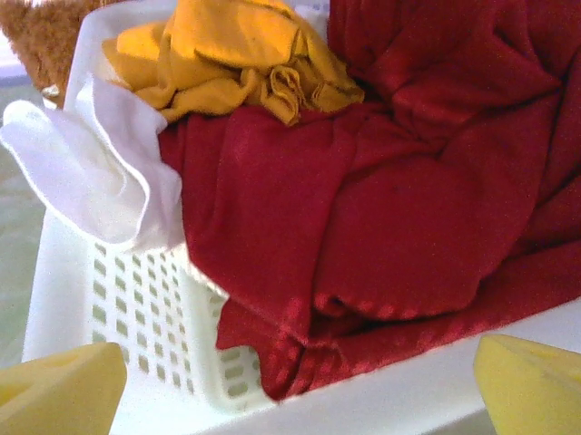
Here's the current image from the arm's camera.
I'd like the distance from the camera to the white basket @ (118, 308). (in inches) 5.3 inches
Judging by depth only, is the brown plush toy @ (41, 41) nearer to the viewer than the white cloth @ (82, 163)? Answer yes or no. no
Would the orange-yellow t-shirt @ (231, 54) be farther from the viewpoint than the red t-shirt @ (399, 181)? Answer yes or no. yes
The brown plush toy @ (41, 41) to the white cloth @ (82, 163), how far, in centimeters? 25.4 centimeters
